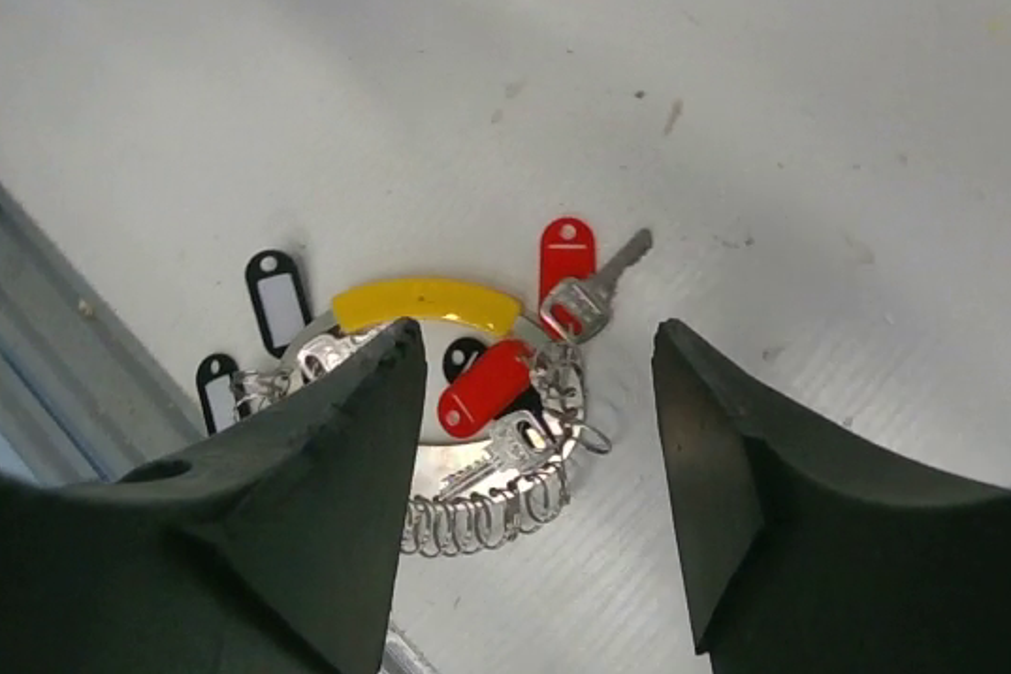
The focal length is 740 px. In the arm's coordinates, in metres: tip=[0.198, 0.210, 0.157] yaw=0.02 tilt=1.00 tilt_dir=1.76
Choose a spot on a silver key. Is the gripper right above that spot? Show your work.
Silver key: pixel (588, 298)
Going straight down, the gripper lands at: (638, 325)
Offset right in the image ≈ -0.019 m
Offset up in the image ≈ 0.010 m
Image right, in the arm's axes = (cos(yaw), sin(yaw)) = (cos(0.02), sin(0.02)) = (1.000, 0.020)
Image up, in the arm's axes = (-sin(yaw), cos(yaw)) = (-0.020, 1.000)
Move = offset right × image right + offset up × image up = -0.019 × (1.000, 0.020) + 0.010 × (-0.020, 1.000) = (-0.019, 0.010) m
Goal = tip + move = (0.198, 0.210) + (-0.019, 0.010) = (0.179, 0.220) m
Distance to move = √((-0.019)² + 0.010²) = 0.021 m
Lined up (within 0.02 m)? 0.021 ≥ 0.02, so no
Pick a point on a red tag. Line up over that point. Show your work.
Red tag: pixel (496, 381)
Going straight down, the gripper lands at: (638, 325)
Offset right in the image ≈ -0.056 m
Offset up in the image ≈ -0.022 m
Image right, in the arm's axes = (cos(yaw), sin(yaw)) = (cos(0.02), sin(0.02)) = (1.000, 0.020)
Image up, in the arm's axes = (-sin(yaw), cos(yaw)) = (-0.020, 1.000)
Move = offset right × image right + offset up × image up = -0.056 × (1.000, 0.020) + (-0.022) × (-0.020, 1.000) = (-0.056, -0.023) m
Goal = tip + move = (0.198, 0.210) + (-0.056, -0.023) = (0.142, 0.187) m
Distance to move = √((-0.056)² + (-0.023)²) = 0.061 m
Lined up already (within 0.02 m)? 0.061 ≥ 0.02, so no
